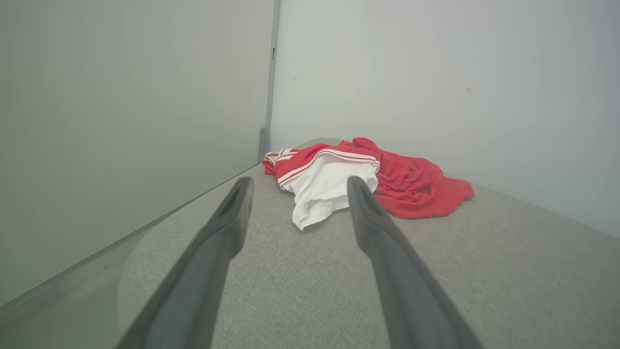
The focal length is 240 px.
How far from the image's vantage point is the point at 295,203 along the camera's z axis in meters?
0.350

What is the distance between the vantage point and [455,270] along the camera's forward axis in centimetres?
26.5

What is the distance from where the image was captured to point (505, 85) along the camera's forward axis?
0.538 meters

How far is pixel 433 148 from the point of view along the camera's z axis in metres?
0.671

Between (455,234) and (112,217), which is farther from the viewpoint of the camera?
(112,217)

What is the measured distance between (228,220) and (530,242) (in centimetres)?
42.6

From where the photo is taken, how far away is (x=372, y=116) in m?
0.737

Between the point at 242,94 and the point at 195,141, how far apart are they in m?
0.222

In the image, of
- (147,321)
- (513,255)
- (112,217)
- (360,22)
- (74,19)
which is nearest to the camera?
(147,321)

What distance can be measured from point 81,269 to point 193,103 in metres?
0.488

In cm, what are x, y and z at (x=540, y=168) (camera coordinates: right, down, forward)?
(57.0, 0.3, 54.8)

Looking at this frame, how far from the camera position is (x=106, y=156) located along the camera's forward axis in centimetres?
50.9

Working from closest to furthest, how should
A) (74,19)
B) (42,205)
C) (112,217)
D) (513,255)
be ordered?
1. (513,255)
2. (74,19)
3. (42,205)
4. (112,217)

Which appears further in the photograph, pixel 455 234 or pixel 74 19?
pixel 74 19

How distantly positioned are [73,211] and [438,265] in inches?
27.08

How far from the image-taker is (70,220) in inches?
19.24

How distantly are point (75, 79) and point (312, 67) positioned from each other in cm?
60.8

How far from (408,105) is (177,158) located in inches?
26.52

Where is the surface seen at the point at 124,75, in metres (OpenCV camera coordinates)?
(-0.379, -0.191, 0.480)

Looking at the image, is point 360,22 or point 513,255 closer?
point 513,255

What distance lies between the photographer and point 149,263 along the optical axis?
26.4cm

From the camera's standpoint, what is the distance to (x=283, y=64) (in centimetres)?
85.0

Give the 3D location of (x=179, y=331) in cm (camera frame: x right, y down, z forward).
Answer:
(-2.9, 3.7, 5.3)
